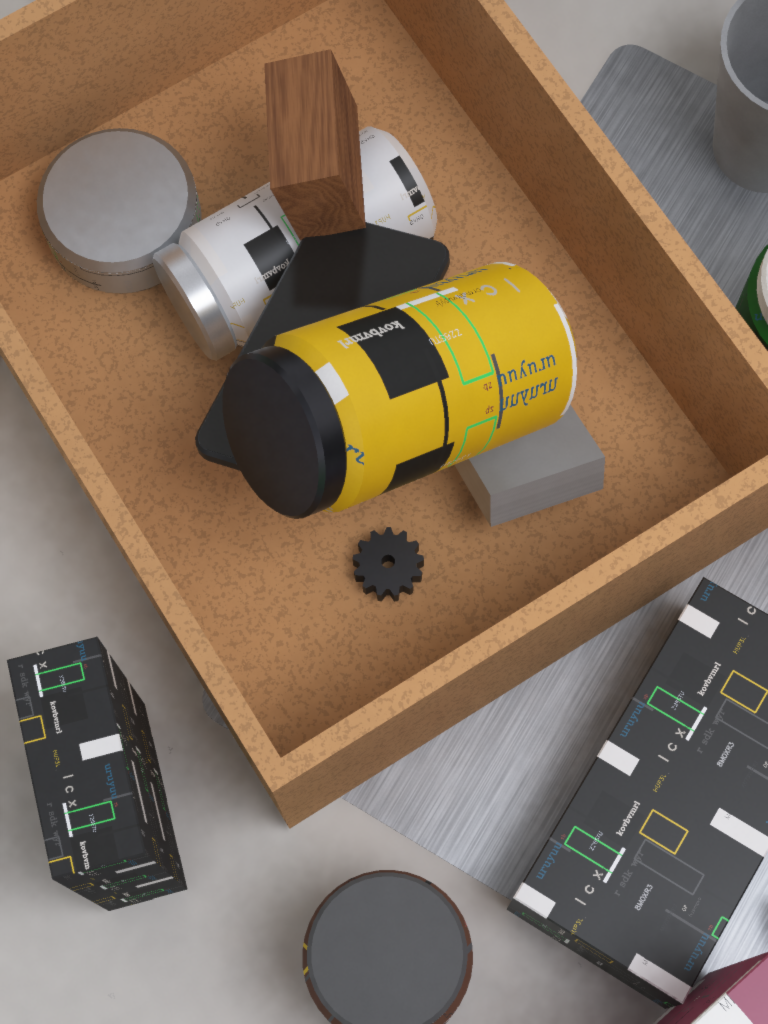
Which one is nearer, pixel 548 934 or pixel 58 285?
pixel 548 934

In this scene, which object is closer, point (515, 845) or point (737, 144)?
point (515, 845)

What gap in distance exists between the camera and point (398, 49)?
1026mm

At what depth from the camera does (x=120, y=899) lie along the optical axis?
2.820 feet

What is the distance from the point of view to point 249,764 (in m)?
0.910

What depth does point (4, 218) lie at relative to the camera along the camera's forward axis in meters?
0.997

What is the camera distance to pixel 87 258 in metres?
0.951

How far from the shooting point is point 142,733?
866 millimetres

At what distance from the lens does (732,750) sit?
2.779 feet

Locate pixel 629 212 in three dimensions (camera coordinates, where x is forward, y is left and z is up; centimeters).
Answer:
(87.3, -11.8, 14.4)

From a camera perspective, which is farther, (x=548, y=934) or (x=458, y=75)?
(x=458, y=75)

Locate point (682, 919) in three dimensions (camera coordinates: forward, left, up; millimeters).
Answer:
(824, -135, -185)

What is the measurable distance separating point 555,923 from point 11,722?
293 millimetres

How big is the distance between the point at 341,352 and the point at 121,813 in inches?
8.38

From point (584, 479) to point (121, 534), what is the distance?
0.234m

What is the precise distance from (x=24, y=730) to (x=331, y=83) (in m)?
0.344

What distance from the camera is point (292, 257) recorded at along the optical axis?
35.51 inches
